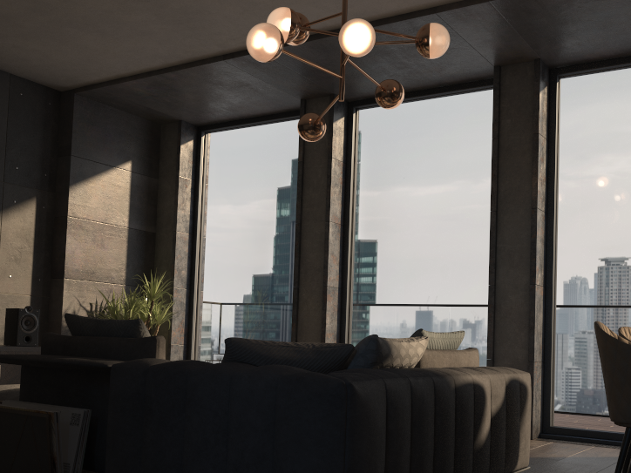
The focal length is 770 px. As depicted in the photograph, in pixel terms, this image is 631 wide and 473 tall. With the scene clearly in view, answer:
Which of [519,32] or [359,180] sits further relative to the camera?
[359,180]

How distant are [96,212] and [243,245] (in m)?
1.52

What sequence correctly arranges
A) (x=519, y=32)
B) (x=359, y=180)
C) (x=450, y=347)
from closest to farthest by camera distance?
(x=450, y=347), (x=519, y=32), (x=359, y=180)

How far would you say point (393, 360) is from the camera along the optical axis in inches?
123

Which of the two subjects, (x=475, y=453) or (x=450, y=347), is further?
(x=450, y=347)

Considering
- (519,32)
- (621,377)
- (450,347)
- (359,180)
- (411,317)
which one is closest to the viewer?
(621,377)

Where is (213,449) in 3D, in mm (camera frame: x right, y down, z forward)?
(-361, 759, 2682)

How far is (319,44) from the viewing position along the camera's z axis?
615 centimetres

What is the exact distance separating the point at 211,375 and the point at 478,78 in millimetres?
4787

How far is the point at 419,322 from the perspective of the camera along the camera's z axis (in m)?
6.84

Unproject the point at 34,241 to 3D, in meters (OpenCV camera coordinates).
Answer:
(-2.68, 0.05, 7.28)

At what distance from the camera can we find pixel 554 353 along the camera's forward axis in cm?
618

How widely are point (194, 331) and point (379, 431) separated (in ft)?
19.4

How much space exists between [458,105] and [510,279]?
1.69m

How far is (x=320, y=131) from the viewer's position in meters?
5.12

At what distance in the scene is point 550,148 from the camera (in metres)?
6.39

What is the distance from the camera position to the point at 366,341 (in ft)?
9.97

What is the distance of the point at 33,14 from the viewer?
5859 mm

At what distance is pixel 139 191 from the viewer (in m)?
8.21

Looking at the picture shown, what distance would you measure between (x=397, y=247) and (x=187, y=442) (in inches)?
178

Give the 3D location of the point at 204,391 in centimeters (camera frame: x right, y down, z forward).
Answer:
(-40, 56, 274)

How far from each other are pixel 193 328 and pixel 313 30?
180 inches

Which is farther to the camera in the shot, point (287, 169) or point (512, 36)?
point (287, 169)
